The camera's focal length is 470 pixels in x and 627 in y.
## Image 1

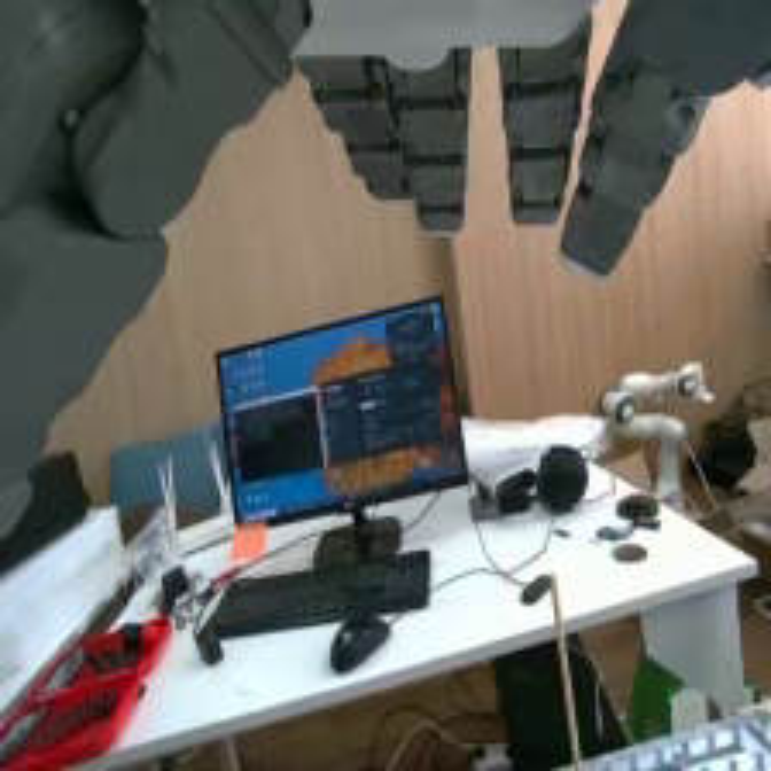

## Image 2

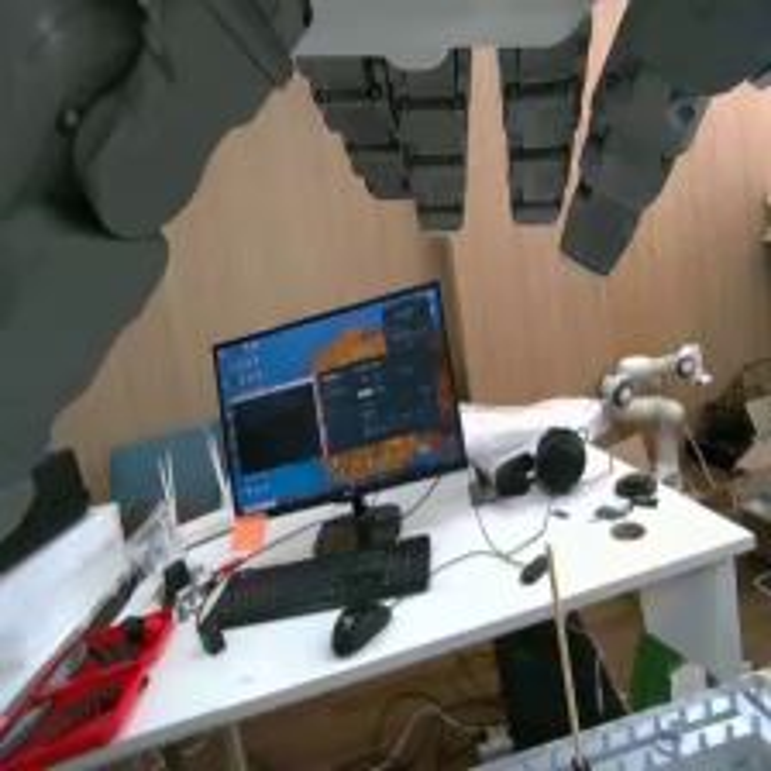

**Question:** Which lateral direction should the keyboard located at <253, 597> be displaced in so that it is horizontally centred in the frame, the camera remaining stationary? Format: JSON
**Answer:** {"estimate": "right"}

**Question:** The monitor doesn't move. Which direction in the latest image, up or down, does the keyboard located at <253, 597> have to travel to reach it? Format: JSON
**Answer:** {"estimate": "up"}

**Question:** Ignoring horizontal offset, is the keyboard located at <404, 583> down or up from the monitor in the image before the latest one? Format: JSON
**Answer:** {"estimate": "down"}

